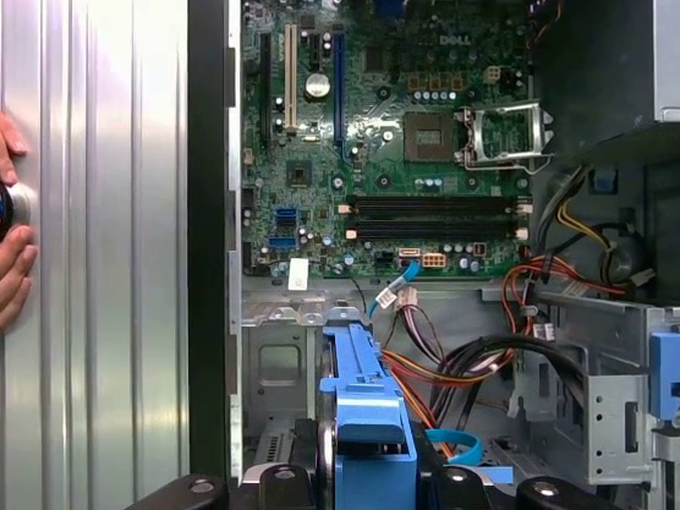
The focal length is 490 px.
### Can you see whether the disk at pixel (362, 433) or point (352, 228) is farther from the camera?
point (352, 228)

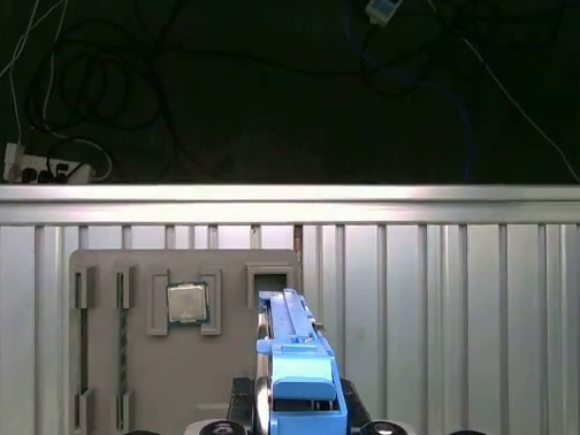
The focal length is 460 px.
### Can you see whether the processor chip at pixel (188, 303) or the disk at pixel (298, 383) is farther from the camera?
the processor chip

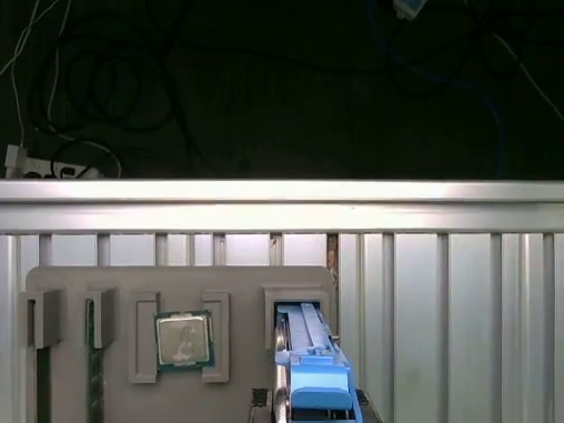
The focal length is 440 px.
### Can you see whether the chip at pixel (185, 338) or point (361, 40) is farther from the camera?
point (361, 40)

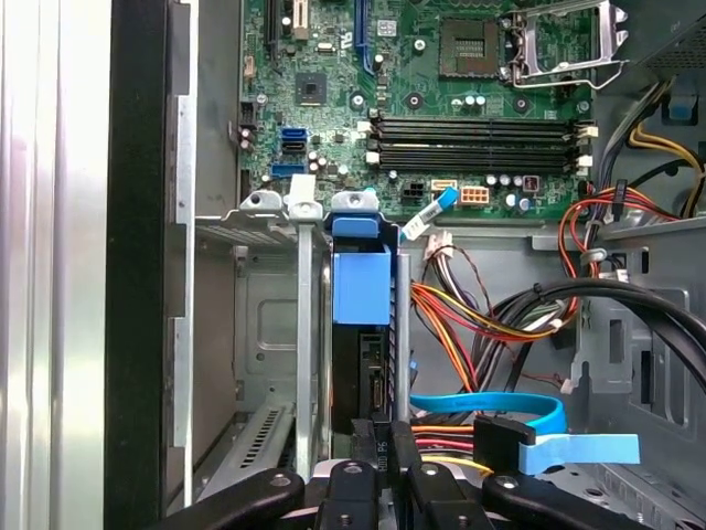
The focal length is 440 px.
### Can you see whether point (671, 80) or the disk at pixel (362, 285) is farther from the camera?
point (671, 80)

